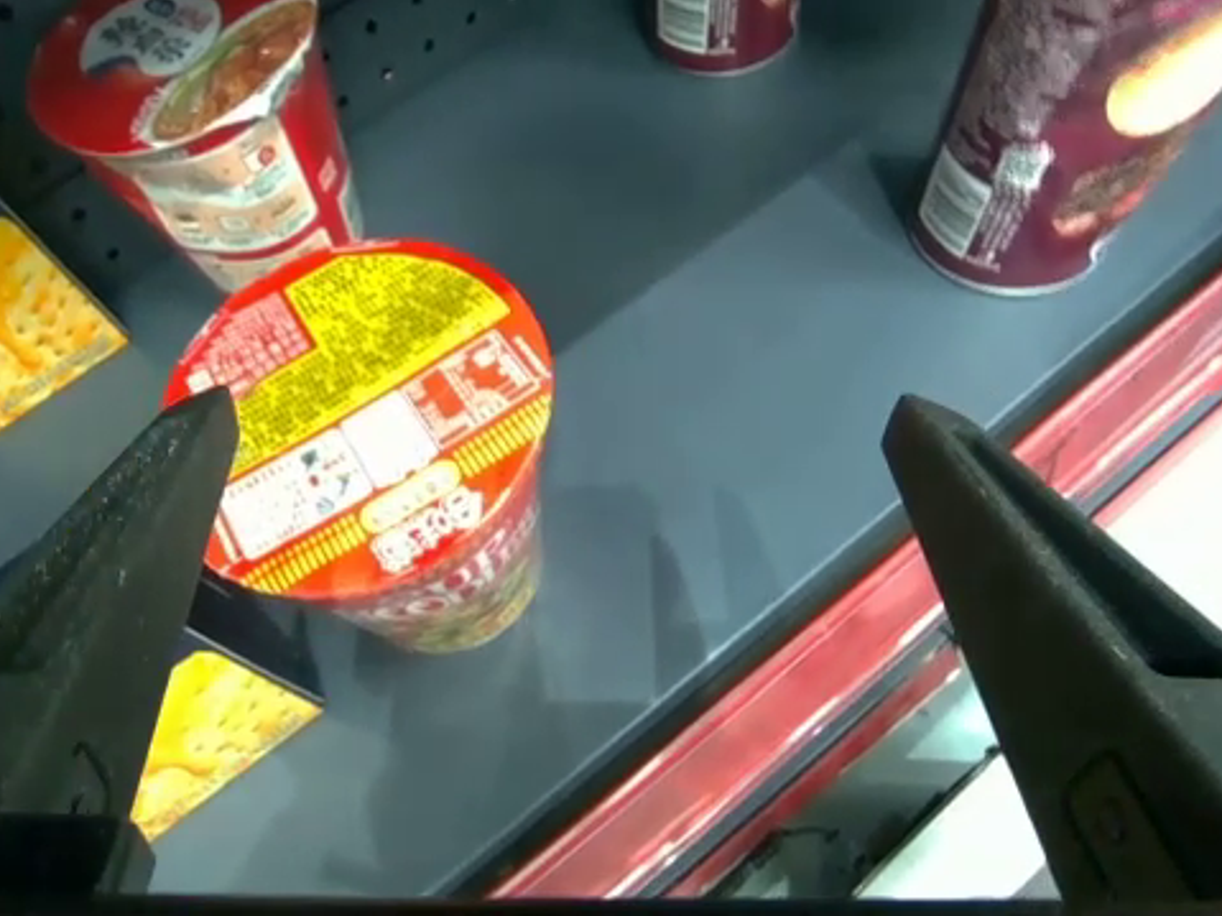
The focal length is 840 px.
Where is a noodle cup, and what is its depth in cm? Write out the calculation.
Pixel: (179, 85)
Endpoints: (87, 159), (332, 108)
Span in the image = √((332 - 87)² + (159 - 108)²) = 250 px
Physical span ≈ 8.3 cm
Distance from the camera = focal length · physical span / span in the image = 840 · 8.3 / 250 = 27.9 cm
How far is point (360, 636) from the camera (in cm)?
28.0
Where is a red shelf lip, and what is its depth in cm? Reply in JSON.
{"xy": [1190, 358], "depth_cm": 30.6}
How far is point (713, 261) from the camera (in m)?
0.331
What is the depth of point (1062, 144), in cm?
24.5
